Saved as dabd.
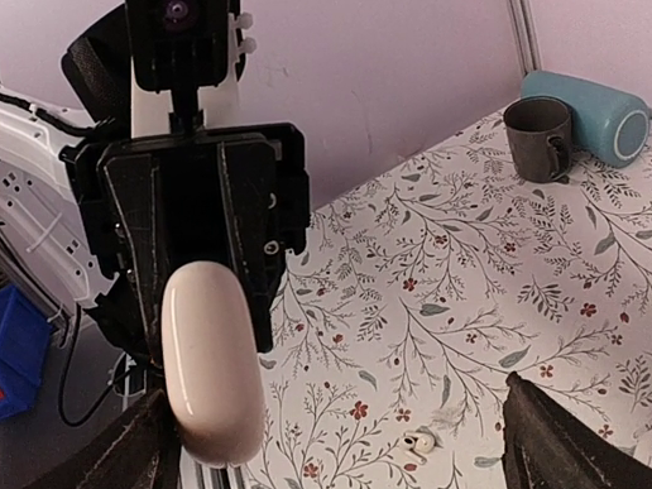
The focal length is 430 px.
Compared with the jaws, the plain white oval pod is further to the left in the image.
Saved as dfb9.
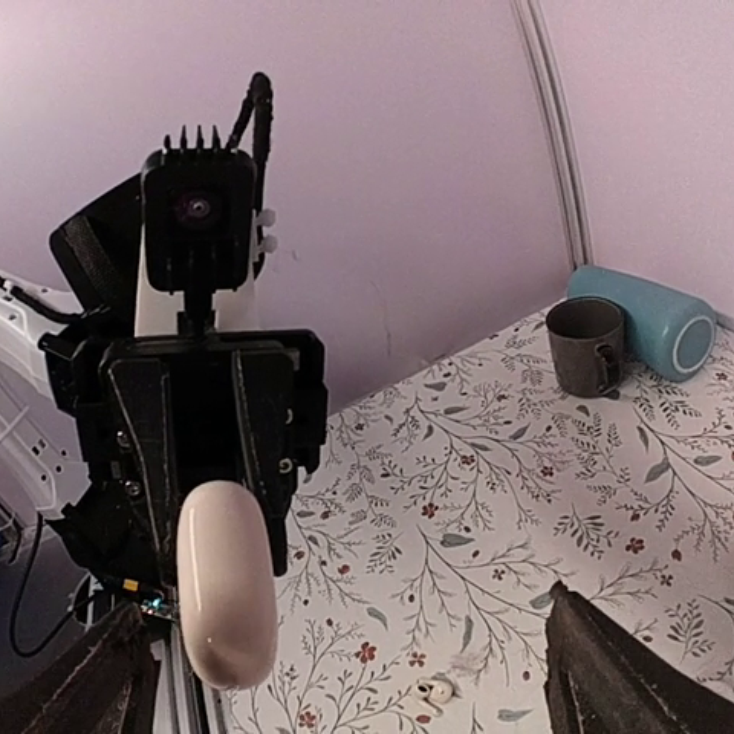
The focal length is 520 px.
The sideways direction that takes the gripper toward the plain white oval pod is left.
